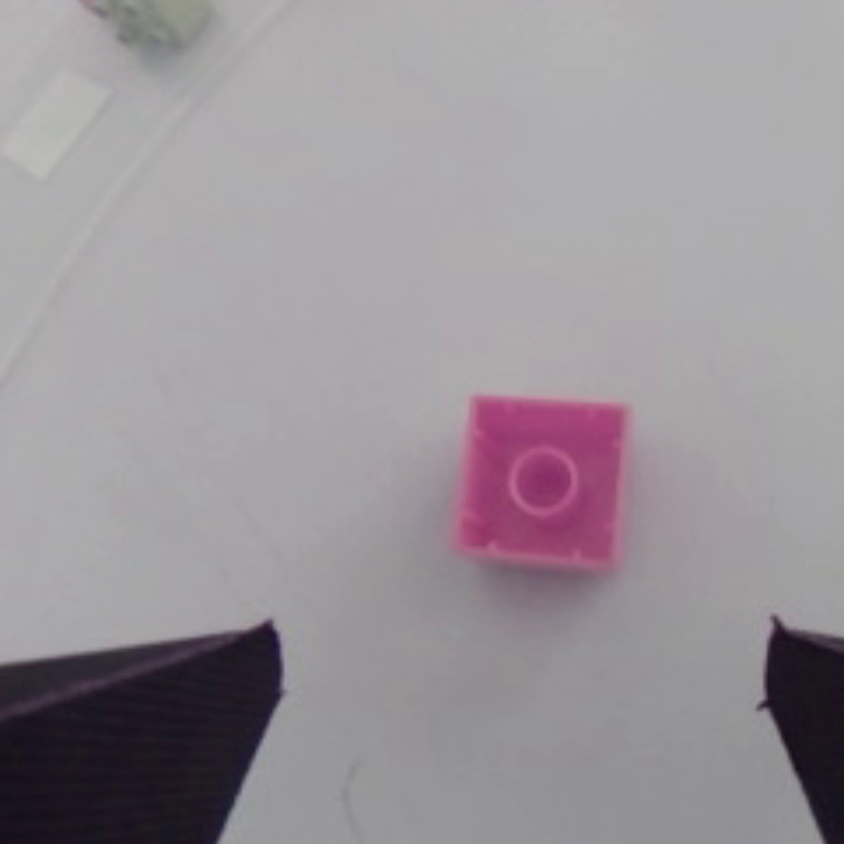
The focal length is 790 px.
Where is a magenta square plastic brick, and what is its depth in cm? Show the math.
Position in the image: (541, 453)
Endpoints: (536, 564), (546, 400)
Span in pixels = sqrt((546 - 536)**2 + (564 - 400)**2) = 164 px
Actual span ~ 3.2 cm
Distance = focal length * actual span / span in pixels = 790 * 3.2 / 164 = 15.4 cm
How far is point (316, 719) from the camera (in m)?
0.169
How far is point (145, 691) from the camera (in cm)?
7.2
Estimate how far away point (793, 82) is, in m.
0.190
